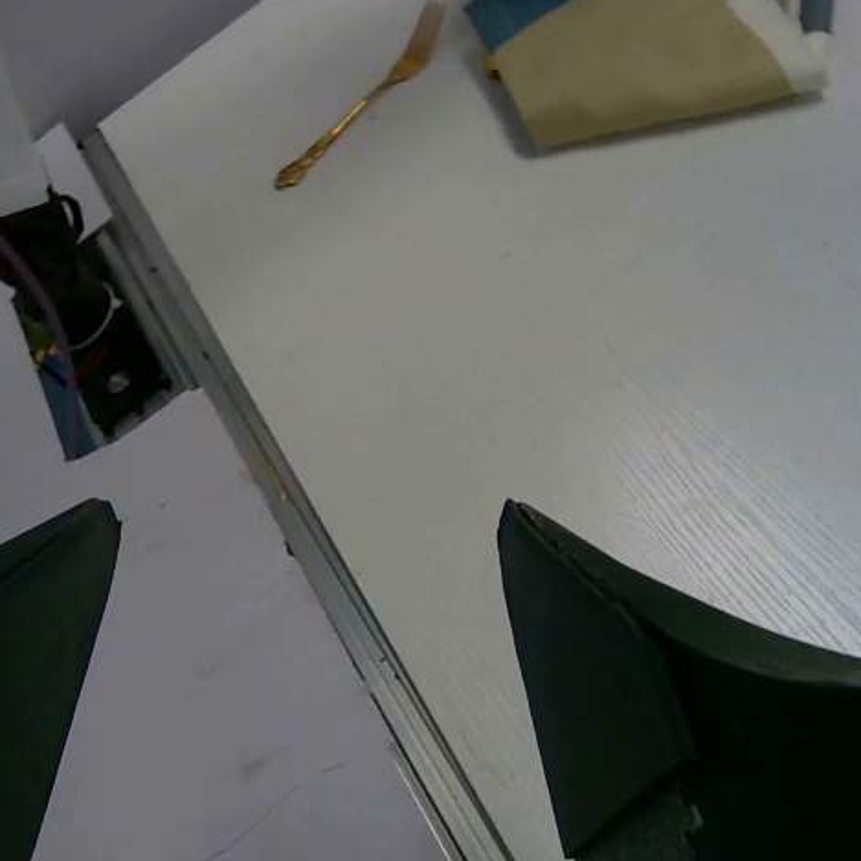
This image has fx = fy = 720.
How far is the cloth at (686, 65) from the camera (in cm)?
45.0
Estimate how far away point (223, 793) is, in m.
0.41
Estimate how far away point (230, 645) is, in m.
0.45
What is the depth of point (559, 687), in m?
0.11
